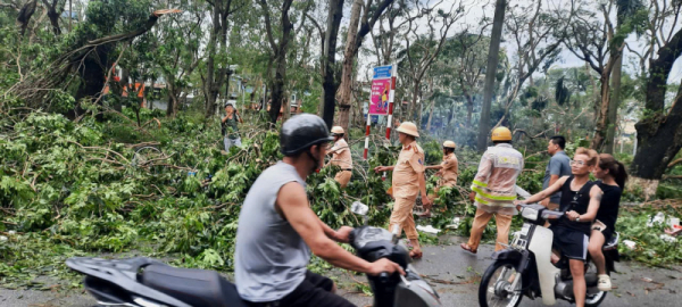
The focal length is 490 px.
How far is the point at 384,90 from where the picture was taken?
9883 mm

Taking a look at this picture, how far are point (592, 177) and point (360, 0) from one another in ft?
24.5

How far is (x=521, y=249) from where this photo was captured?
4574 mm

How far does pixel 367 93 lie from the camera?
1211 inches

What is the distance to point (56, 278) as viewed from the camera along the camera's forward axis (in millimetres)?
4707

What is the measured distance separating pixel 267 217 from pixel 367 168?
6.91 metres

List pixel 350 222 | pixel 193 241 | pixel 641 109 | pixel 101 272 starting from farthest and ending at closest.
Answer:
pixel 641 109 > pixel 350 222 > pixel 193 241 > pixel 101 272

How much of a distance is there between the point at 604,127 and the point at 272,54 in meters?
13.3

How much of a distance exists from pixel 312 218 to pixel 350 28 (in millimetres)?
11737

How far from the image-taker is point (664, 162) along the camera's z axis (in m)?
12.8

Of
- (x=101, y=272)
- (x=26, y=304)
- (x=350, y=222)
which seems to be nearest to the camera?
(x=101, y=272)

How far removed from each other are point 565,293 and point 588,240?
539 millimetres

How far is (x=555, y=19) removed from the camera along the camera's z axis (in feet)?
81.9

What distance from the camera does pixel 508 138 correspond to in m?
6.16

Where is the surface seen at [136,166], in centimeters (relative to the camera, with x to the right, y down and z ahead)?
(-340, 22, 823)

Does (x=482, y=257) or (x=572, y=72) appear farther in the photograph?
(x=572, y=72)

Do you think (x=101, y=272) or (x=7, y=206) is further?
(x=7, y=206)

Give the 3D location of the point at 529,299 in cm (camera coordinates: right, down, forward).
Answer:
(197, 153, 518)

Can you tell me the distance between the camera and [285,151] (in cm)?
234

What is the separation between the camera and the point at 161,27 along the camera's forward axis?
23312 millimetres

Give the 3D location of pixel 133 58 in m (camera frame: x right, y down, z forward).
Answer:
(-5.90, -2.70, 14.04)

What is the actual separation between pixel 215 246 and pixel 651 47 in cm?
1671

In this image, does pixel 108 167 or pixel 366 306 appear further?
pixel 108 167
